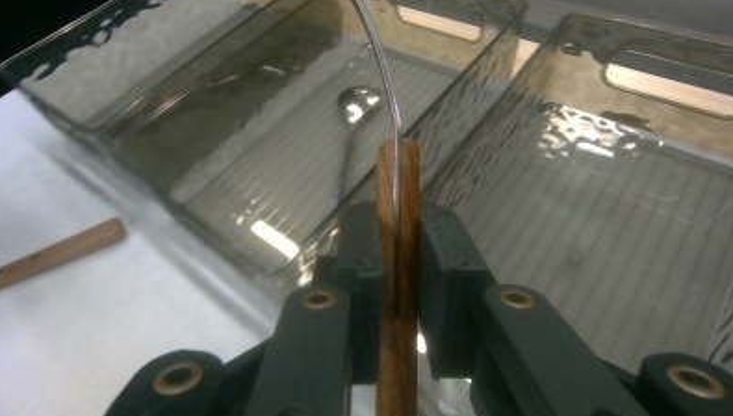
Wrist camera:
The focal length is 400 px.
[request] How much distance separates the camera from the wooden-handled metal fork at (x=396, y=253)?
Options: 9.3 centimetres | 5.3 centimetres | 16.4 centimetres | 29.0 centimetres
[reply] 9.3 centimetres
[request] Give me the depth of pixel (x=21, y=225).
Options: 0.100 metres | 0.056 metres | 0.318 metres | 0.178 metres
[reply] 0.318 metres
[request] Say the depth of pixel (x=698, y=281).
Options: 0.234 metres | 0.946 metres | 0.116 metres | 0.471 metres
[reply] 0.234 metres
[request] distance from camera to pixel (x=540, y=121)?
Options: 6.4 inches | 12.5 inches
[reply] 12.5 inches
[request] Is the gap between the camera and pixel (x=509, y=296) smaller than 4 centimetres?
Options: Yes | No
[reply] No
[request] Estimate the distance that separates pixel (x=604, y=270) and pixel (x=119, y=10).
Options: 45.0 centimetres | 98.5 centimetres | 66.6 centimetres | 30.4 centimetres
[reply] 45.0 centimetres
